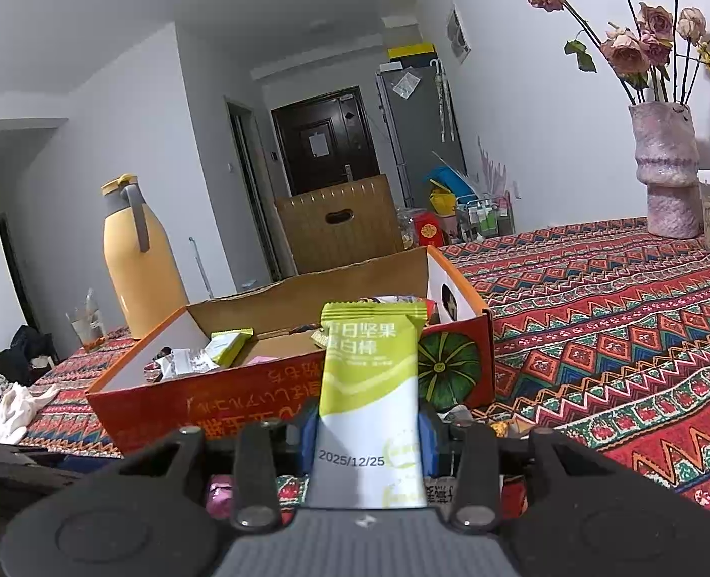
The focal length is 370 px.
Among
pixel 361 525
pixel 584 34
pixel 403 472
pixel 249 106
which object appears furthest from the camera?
pixel 249 106

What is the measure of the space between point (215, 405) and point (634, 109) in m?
0.729

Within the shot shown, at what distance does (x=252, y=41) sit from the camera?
3.363 meters

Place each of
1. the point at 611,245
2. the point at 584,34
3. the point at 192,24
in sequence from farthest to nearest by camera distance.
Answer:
the point at 192,24, the point at 584,34, the point at 611,245

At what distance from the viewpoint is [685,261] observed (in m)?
0.370

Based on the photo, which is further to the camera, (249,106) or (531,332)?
(249,106)

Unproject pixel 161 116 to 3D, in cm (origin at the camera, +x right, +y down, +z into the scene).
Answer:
(-154.9, -140.3, 248.0)

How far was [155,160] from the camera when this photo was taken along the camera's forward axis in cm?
258.6

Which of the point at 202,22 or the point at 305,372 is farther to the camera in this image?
the point at 202,22

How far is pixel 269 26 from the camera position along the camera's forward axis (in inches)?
121.20

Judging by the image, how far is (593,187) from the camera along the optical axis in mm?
984

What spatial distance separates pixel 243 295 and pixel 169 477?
0.407m

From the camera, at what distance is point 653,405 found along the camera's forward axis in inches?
6.98

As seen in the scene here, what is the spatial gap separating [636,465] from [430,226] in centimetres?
183.7

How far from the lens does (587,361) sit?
249 millimetres

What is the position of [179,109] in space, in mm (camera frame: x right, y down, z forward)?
(-1374, -1428, 2468)

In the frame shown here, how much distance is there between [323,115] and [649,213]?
15.022ft

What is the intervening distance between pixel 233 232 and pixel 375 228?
6.998ft

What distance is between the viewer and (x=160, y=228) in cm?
64.5

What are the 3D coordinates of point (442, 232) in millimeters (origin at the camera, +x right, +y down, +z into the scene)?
(472, -308, 1986)

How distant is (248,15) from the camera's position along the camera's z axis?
2.708 metres

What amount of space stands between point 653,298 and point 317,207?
1070 mm

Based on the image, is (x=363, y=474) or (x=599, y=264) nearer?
(x=363, y=474)
